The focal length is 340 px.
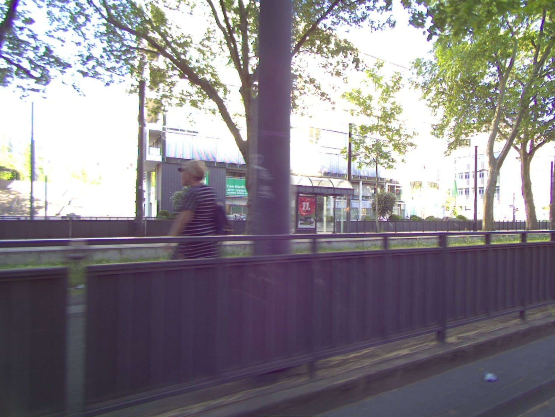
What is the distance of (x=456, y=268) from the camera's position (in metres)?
3.15

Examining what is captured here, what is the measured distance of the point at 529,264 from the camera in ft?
12.6

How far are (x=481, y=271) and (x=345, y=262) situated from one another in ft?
19.1

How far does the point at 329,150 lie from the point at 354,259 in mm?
38909

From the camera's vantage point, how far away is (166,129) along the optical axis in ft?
122

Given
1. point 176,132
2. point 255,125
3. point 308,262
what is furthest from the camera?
point 176,132

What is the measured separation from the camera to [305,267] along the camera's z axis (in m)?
8.52

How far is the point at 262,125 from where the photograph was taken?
2.48 metres

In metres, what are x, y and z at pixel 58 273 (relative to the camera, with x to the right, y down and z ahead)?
(-4.70, 1.35, 7.60)

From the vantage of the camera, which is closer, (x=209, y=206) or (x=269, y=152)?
(x=269, y=152)

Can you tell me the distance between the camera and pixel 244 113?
2522mm

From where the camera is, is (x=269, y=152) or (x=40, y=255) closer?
(x=269, y=152)

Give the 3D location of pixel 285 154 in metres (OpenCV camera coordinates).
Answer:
(0.06, -0.37, 2.42)

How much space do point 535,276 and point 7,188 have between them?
73.4 metres

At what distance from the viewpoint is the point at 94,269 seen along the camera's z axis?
26.0 feet

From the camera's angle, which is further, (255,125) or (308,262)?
(308,262)

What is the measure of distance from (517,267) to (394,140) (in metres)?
18.1

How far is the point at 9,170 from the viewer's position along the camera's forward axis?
74.1m

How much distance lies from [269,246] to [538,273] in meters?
3.57

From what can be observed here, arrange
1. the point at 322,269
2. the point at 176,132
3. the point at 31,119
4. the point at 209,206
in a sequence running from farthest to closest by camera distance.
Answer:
1. the point at 176,132
2. the point at 31,119
3. the point at 322,269
4. the point at 209,206

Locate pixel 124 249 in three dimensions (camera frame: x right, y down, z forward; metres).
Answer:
(-4.67, 1.20, 10.69)

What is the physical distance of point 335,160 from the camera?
48224mm

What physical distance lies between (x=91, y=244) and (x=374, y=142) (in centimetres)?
1517
